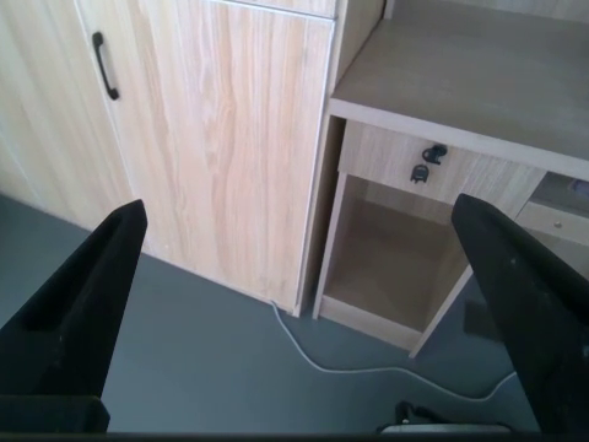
Input: how about the grey floor at pixel (x=200, y=356), is it farther than 100 inches from the camera
(yes/no)
Output: No
Input: how about point (x=568, y=129), is it farther than 20 inches from the camera
(yes/no)
Output: Yes
Input: how about point (x=178, y=387), is it farther than 20 inches from the camera
(yes/no)
Output: Yes
